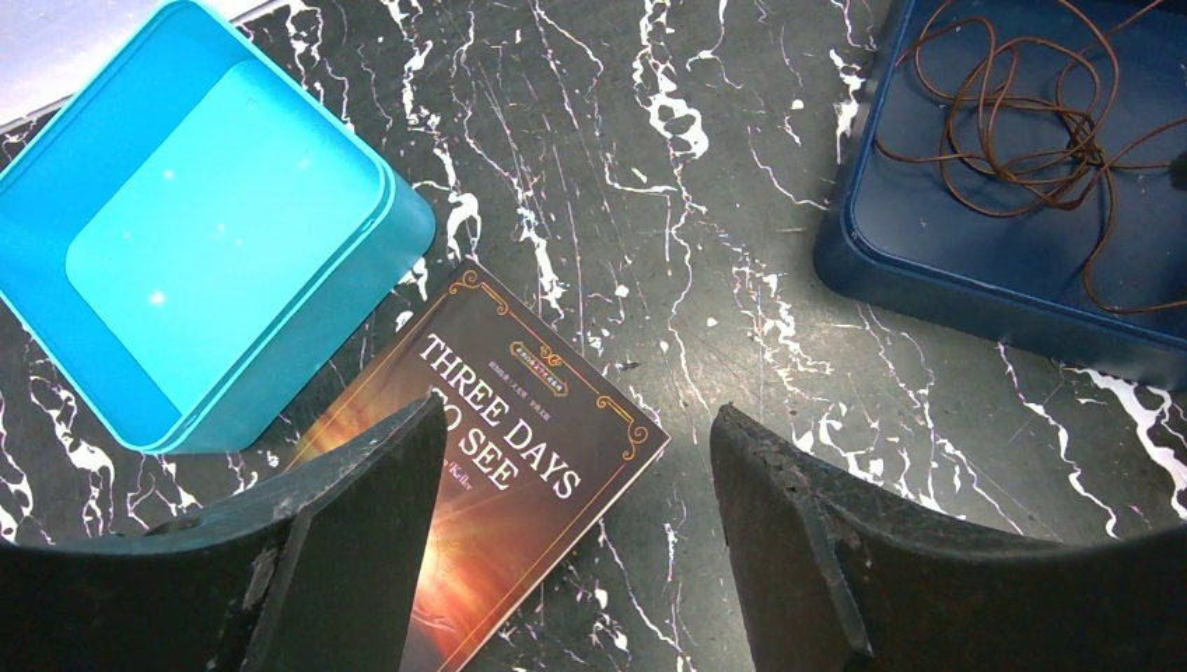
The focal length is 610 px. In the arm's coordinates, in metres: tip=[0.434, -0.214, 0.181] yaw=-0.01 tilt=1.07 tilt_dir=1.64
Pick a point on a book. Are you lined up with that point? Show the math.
Book: at (555, 441)
Spot straight below the gripper: (618, 434)
Gap right in the image ≈ -0.031 m
Gap up in the image ≈ -0.003 m
Image right, in the arm's axes = (cos(yaw), sin(yaw)) = (cos(-0.01), sin(-0.01)) = (1.000, -0.010)
Image up, in the arm's axes = (-sin(yaw), cos(yaw)) = (0.010, 1.000)
Move = gap right · image right + gap up · image up = -0.031 · (1.000, -0.010) + (-0.003) · (0.010, 1.000) = (-0.031, -0.003) m
Target = tip + move = (0.434, -0.214) + (-0.031, -0.003) = (0.403, -0.217) m
Length of the move = √((-0.031)² + (-0.003)²) = 0.031 m
Lined up (within 0.02 m)? 0.031 ≥ 0.02, so no
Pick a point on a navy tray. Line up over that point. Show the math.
Navy tray: at (1011, 300)
Spot straight below the gripper: (618, 434)
Gap right in the image ≈ 0.161 m
Gap up in the image ≈ 0.052 m
Image right, in the arm's axes = (cos(yaw), sin(yaw)) = (cos(-0.01), sin(-0.01)) = (1.000, -0.010)
Image up, in the arm's axes = (-sin(yaw), cos(yaw)) = (0.010, 1.000)
Move = gap right · image right + gap up · image up = 0.161 · (1.000, -0.010) + 0.052 · (0.010, 1.000) = (0.162, 0.050) m
Target = tip + move = (0.434, -0.214) + (0.162, 0.050) = (0.596, -0.164) m
Length of the move = √(0.162² + 0.050²) = 0.170 m
Lined up before the move (within 0.02 m)? 0.170 ≥ 0.02, so no
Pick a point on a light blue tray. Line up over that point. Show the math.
Light blue tray: at (216, 230)
Spot straight below the gripper: (618, 434)
Gap right in the image ≈ -0.241 m
Gap up in the image ≈ 0.121 m
Image right, in the arm's axes = (cos(yaw), sin(yaw)) = (cos(-0.01), sin(-0.01)) = (1.000, -0.010)
Image up, in the arm's axes = (-sin(yaw), cos(yaw)) = (0.010, 1.000)
Move = gap right · image right + gap up · image up = -0.241 · (1.000, -0.010) + 0.121 · (0.010, 1.000) = (-0.240, 0.123) m
Target = tip + move = (0.434, -0.214) + (-0.240, 0.123) = (0.194, -0.091) m
Length of the move = √((-0.240)² + 0.123²) = 0.270 m
Lined up before the move (within 0.02 m)? 0.270 ≥ 0.02, so no
